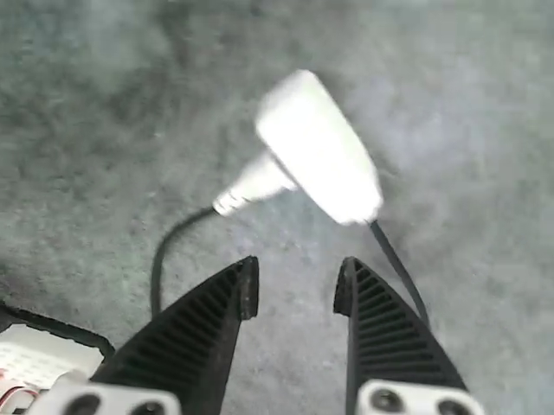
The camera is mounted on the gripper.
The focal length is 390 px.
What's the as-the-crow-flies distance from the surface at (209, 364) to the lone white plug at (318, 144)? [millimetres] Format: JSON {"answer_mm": 80}
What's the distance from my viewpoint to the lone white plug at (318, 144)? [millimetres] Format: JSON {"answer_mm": 136}
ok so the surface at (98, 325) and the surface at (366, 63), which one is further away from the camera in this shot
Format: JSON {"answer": "surface at (98, 325)"}
